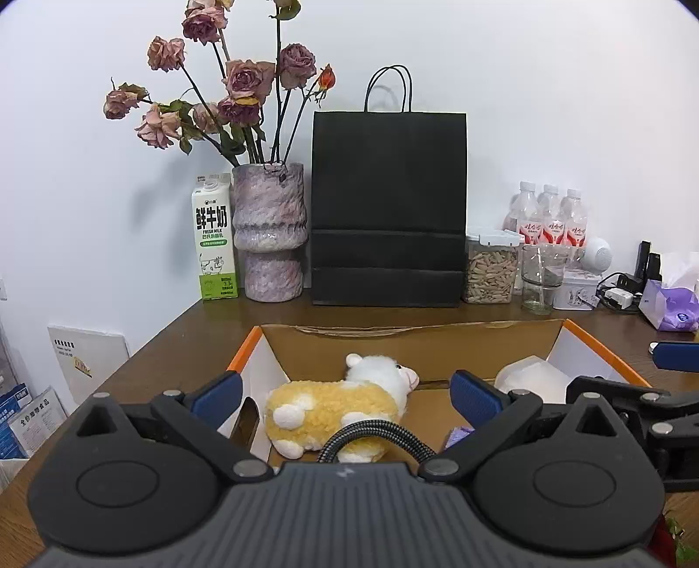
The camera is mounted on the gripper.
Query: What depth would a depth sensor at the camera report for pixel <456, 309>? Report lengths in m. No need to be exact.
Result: 0.53
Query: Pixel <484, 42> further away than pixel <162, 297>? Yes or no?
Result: no
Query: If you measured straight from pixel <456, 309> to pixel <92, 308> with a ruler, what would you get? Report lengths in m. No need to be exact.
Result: 0.95
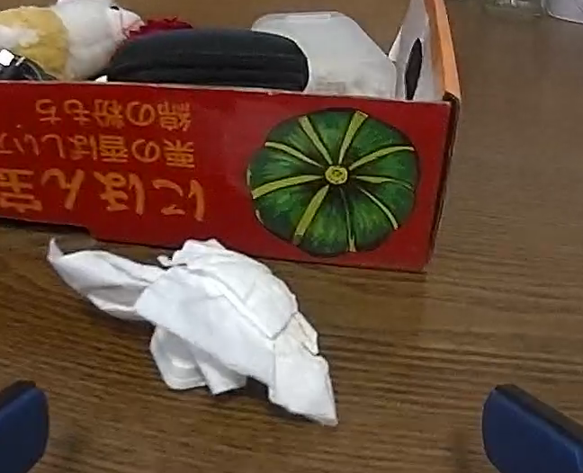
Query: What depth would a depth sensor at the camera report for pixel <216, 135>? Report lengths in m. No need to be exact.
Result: 0.23
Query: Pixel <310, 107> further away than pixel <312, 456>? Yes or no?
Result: yes
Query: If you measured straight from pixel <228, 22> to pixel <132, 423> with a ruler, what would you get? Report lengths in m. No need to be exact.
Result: 0.31
